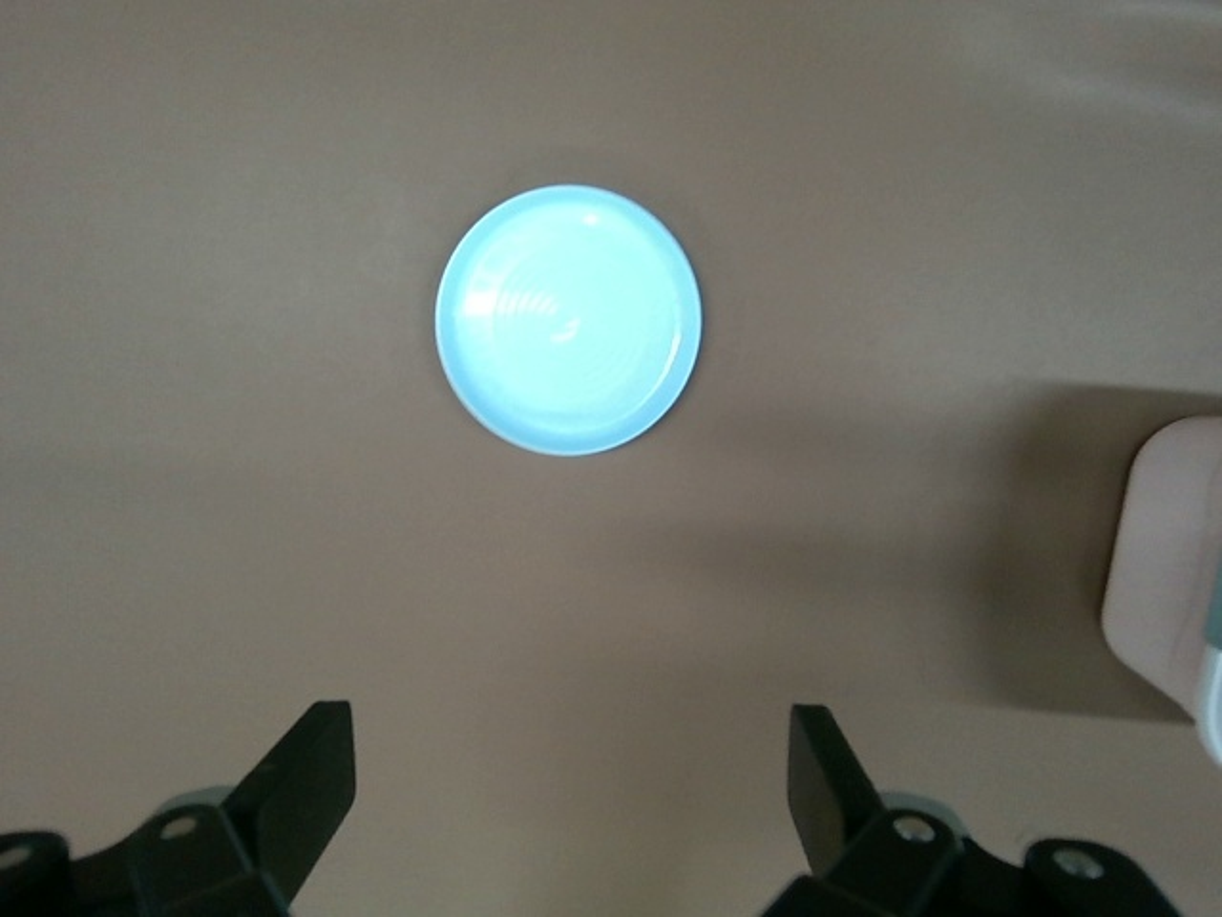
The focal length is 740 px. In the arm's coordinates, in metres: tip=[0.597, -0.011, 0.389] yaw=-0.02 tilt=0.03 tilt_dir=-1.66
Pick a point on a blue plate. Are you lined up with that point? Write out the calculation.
Blue plate: at (566, 297)
Spot straight below the gripper: (605, 487)
Error right in the picture: about -0.025 m
Error up in the picture: about 0.139 m
Picture right, in the arm's axes = (cos(yaw), sin(yaw)) = (cos(-0.02), sin(-0.02)) = (1.000, -0.020)
Picture up, in the arm's axes = (-sin(yaw), cos(yaw)) = (0.020, 1.000)
Move = error right * picture right + error up * picture up = -0.025 * (1.000, -0.020) + 0.139 * (0.020, 1.000) = (-0.022, 0.140) m
New position = tip + move = (0.597, -0.011) + (-0.022, 0.140) = (0.575, 0.129) m
Length of the move = sqrt((-0.022)^2 + 0.140^2) = 0.142 m
Lined up (within 0.02 m)? 0.142 >= 0.02, so no
